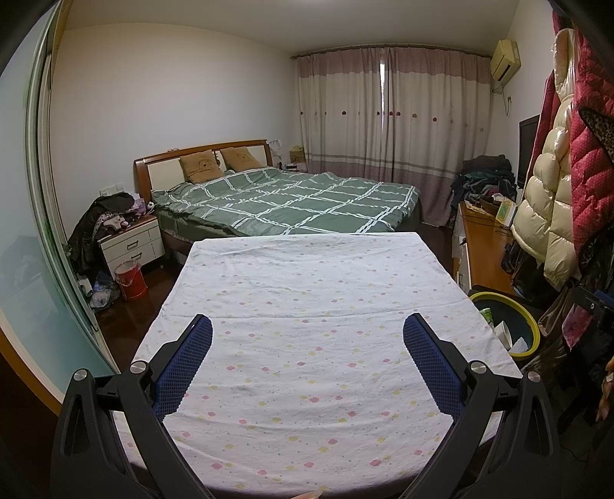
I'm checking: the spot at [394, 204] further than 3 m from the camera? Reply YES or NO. NO
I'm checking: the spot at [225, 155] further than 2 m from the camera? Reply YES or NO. YES
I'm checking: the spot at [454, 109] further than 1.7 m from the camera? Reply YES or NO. YES
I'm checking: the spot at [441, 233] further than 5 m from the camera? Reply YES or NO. NO
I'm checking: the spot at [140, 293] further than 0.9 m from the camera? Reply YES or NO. YES
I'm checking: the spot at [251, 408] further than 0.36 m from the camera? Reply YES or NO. NO
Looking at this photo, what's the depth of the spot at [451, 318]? That's 0.36 m.
